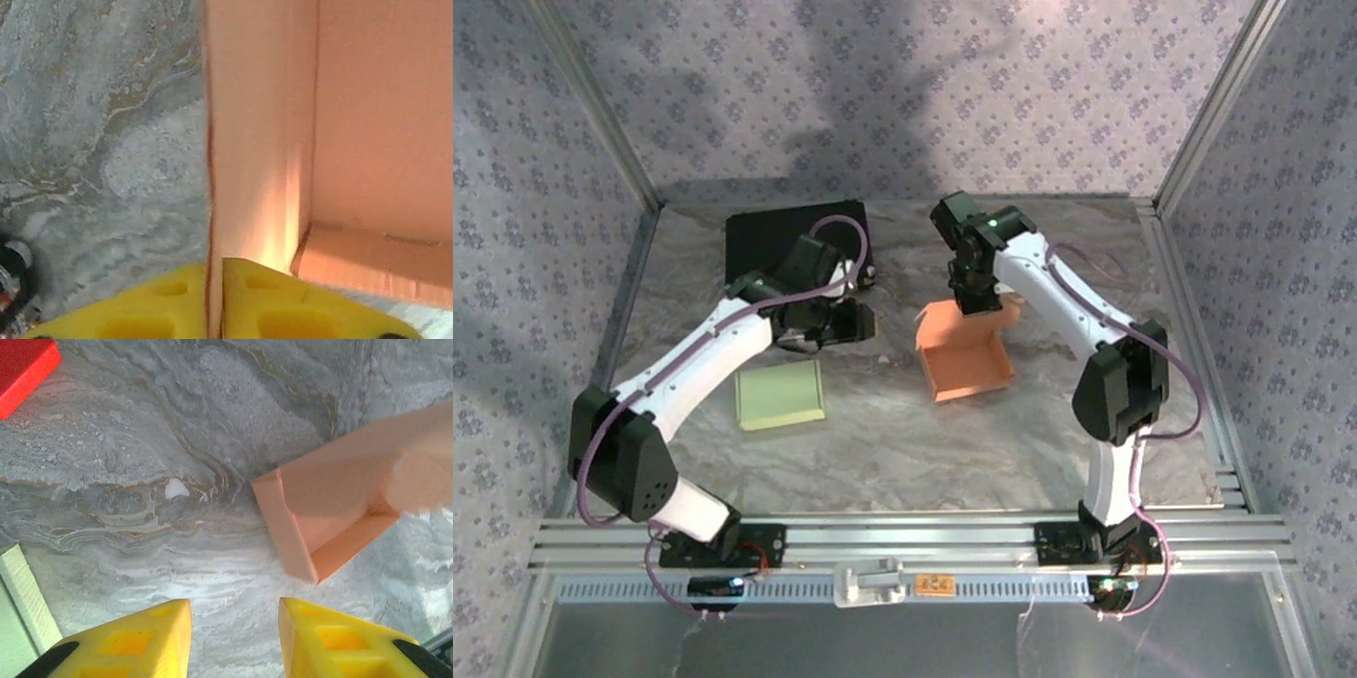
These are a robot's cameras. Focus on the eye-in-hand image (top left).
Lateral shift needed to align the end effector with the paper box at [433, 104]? Something like 10 cm to the right.
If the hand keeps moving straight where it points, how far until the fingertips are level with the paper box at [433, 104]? 12 cm or so.
